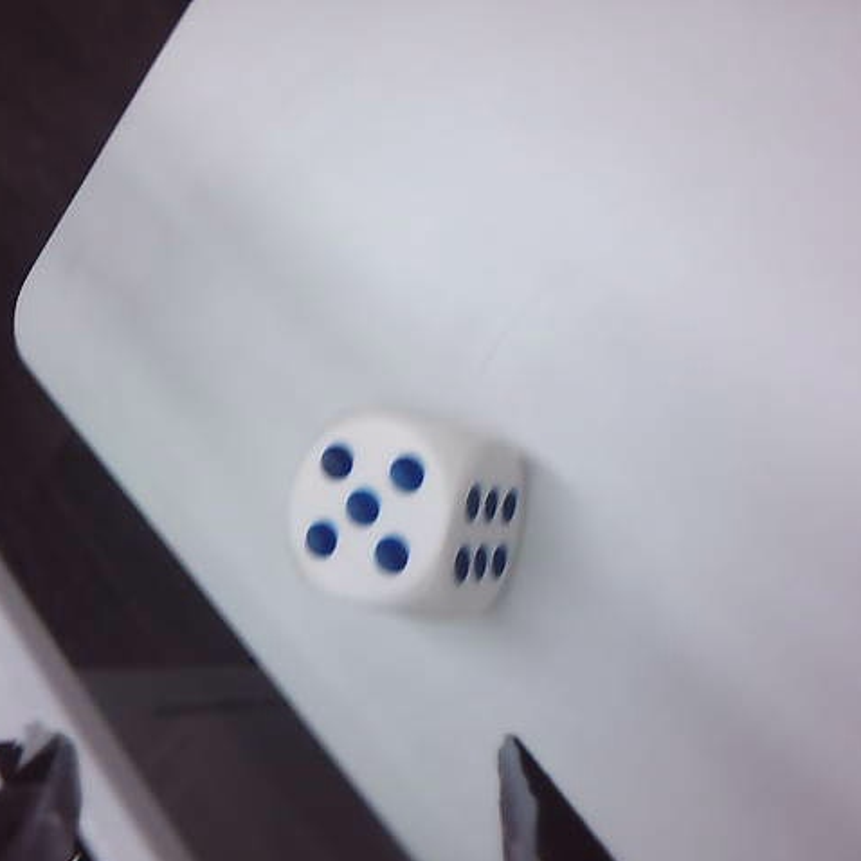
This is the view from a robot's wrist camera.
the dice left or right of hand - right
the dice camera range - 310 mm
